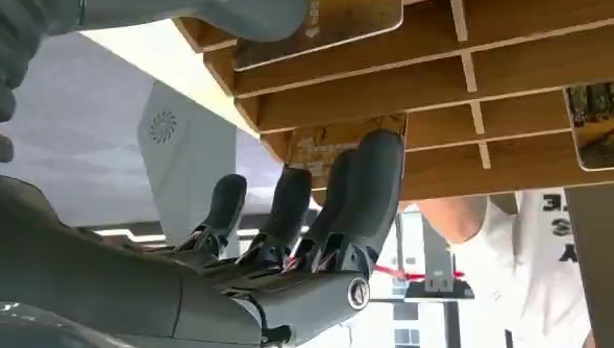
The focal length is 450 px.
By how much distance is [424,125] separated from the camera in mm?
212

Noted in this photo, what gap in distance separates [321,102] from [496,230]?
601 mm

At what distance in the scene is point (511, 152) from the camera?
8.61 inches

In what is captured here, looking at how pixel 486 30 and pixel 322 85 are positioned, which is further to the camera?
pixel 322 85

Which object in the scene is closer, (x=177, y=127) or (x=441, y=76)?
(x=441, y=76)

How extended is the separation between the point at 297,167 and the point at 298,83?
0.118 ft

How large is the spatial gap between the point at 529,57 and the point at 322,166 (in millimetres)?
92

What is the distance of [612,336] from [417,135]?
166 millimetres

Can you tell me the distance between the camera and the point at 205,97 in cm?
44.8

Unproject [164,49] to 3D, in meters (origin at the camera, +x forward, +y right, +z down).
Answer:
(0.357, -0.112, -0.098)

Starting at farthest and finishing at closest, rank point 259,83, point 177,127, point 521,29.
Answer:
point 177,127 > point 259,83 > point 521,29

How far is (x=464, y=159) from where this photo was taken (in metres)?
0.227

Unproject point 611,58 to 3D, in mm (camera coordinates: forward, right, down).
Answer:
(164, 112, -42)

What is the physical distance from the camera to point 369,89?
0.200m

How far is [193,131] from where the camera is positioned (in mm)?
1162

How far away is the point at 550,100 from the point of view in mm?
190

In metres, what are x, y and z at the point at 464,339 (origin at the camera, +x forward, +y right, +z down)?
(4.587, 1.623, 1.705)

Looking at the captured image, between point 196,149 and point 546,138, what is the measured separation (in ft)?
3.368

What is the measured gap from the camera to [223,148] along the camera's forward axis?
1213 mm

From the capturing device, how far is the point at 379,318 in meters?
4.938

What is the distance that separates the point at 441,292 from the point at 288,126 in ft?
10.562

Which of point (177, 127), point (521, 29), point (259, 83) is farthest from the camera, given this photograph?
point (177, 127)

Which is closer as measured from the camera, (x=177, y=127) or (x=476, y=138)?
(x=476, y=138)
